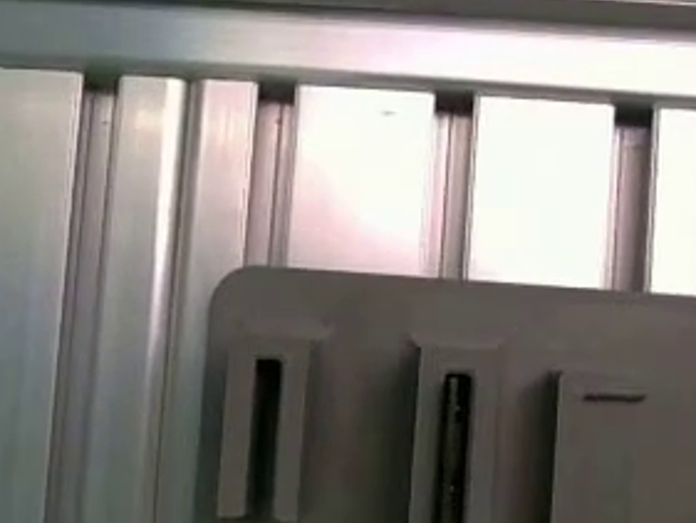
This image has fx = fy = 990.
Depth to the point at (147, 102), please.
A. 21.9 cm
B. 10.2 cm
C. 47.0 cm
A.
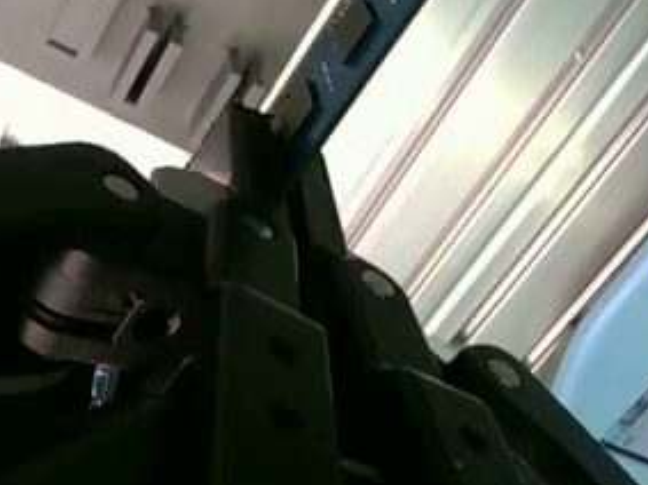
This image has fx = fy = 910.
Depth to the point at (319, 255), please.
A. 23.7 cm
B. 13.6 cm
B.
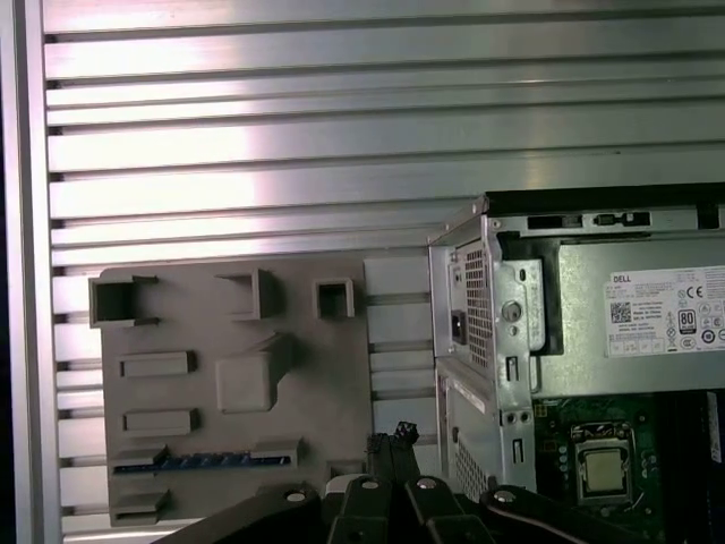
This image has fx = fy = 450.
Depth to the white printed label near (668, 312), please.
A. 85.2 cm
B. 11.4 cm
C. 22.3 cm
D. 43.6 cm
C.
